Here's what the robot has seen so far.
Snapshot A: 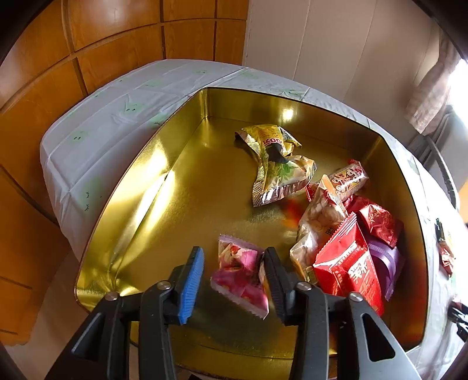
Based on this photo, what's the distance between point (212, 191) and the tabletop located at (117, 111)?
Just about 0.276 meters.
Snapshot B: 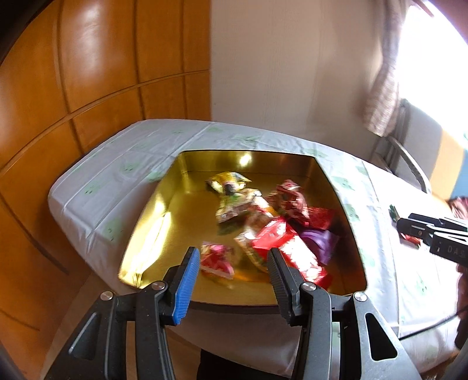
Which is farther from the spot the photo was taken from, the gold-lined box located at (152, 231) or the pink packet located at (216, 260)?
The gold-lined box lies farther out.
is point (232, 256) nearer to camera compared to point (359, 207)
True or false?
true
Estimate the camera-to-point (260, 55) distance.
0.962 meters from the camera.
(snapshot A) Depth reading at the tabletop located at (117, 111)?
Maybe 0.260 meters.
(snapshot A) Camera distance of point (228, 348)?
About 0.103 meters from the camera.
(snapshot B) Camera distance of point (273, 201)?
0.269 meters, roughly.
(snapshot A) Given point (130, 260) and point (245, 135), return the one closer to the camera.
Looks like point (130, 260).
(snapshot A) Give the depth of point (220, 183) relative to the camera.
The camera is 0.182 meters from point (220, 183).
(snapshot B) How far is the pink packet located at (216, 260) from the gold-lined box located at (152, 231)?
Just about 0.112 meters.
